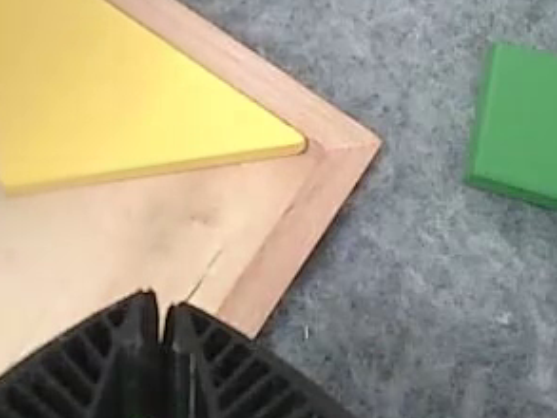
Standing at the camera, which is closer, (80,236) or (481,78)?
(80,236)

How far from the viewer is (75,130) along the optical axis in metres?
0.188

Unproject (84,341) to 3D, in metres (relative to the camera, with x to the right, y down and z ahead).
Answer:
(-0.026, 0.017, 0.112)

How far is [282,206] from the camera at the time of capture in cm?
19.8

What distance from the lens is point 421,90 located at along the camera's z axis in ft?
0.702

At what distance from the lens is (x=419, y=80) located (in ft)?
0.704

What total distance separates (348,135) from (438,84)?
3.2 cm

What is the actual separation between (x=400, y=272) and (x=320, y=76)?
0.051m

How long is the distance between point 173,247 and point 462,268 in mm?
67

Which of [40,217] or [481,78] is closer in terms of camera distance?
[40,217]

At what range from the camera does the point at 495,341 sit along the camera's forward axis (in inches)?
7.88

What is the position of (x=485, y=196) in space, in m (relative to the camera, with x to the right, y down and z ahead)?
(0.049, -0.003, 0.209)

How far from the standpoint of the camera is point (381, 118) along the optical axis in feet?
0.690

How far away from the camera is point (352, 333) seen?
0.195 metres

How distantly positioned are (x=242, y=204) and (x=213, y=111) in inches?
0.88

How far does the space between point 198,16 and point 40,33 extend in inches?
1.56

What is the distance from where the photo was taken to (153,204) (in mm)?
194

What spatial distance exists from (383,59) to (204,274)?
0.233ft

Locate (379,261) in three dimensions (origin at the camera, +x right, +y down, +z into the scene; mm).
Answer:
(23, 12, 201)

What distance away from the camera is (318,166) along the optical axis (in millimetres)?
197
